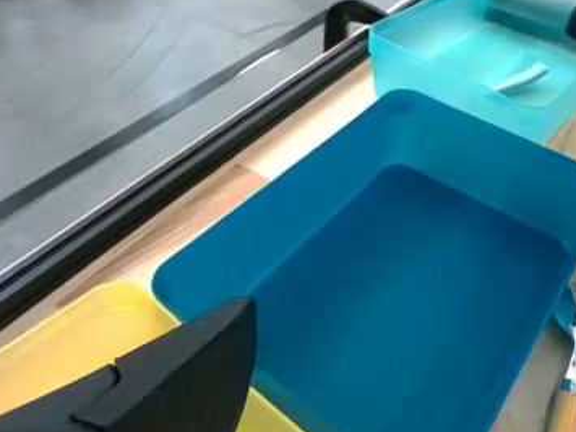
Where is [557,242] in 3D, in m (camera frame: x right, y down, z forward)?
(0.206, 0.020, 0.374)

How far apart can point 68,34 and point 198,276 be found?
260.1cm

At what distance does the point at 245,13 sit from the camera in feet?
8.910

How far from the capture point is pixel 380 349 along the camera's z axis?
32.5 centimetres

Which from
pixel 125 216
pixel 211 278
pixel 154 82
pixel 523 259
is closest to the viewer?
pixel 211 278

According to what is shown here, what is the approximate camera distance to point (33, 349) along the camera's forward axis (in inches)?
10.79

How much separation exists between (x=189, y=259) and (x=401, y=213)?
0.177 metres

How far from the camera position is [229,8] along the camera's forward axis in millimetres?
2749

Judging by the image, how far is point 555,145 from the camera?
462 millimetres

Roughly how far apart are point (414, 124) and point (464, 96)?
5.5 cm

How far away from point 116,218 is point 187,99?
1.858 m

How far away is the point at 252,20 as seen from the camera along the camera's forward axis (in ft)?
8.719

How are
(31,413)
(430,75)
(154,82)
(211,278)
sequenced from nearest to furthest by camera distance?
(31,413)
(211,278)
(430,75)
(154,82)

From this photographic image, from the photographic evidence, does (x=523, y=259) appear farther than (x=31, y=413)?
Yes

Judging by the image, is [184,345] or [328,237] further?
[328,237]

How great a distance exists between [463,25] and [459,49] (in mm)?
45

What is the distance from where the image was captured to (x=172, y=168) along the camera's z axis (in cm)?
43.7

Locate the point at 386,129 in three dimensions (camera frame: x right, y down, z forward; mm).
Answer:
(81, -71, 425)

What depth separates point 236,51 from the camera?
245.0 cm

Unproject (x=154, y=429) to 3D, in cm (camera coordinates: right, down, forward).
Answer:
(-1.7, 2.7, 7.0)

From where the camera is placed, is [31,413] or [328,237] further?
[328,237]

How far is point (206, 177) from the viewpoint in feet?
1.467

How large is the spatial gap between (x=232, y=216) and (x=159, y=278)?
0.181ft
